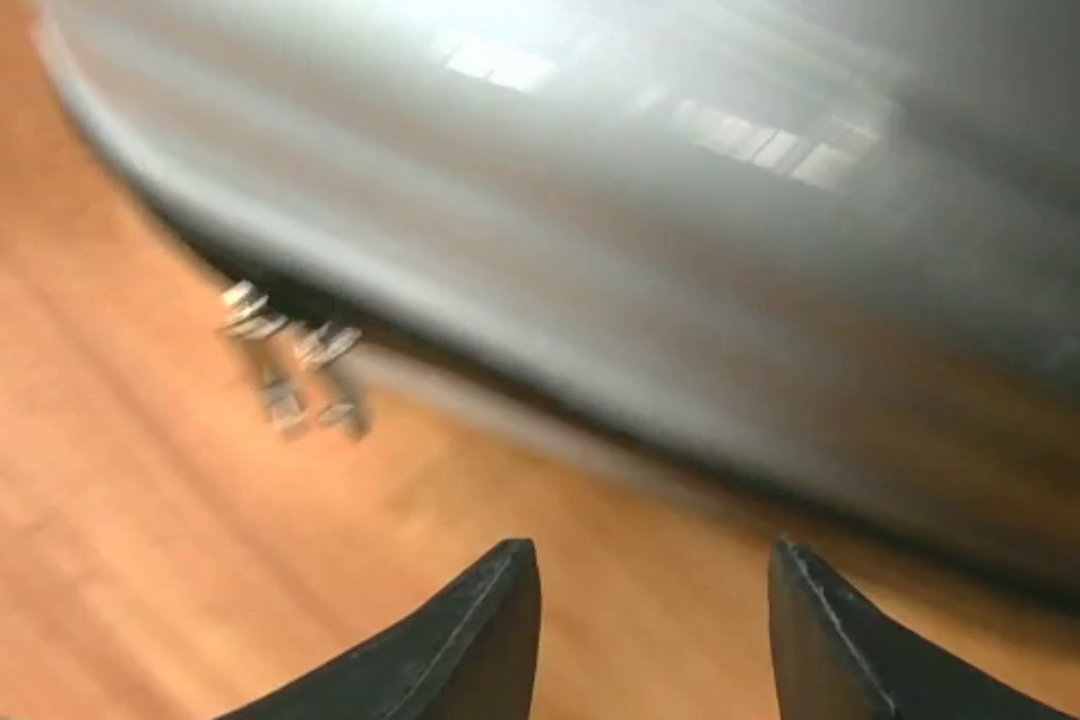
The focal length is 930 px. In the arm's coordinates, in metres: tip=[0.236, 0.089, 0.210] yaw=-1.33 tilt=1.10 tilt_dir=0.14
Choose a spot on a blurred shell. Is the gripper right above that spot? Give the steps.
Blurred shell: at (790, 220)
Spot straight below the gripper: (544, 615)
Gap right in the picture ≈ 0.026 m
Gap up in the picture ≈ 0.057 m
Picture right, in the arm's axes = (cos(yaw), sin(yaw)) = (cos(-1.33), sin(-1.33)) = (0.238, -0.971)
Picture up, in the arm's axes = (-sin(yaw), cos(yaw)) = (0.971, 0.238)
Move = gap right × picture right + gap up × picture up = 0.026 × (0.238, -0.971) + 0.057 × (0.971, 0.238) = (0.062, -0.012) m
Target = tip + move = (0.236, 0.089) + (0.062, -0.012) = (0.298, 0.077) m
Length of the move = √(0.062² + (-0.012)²) = 0.063 m
Lined up (within 0.02 m)? 0.063 ≥ 0.02, so no
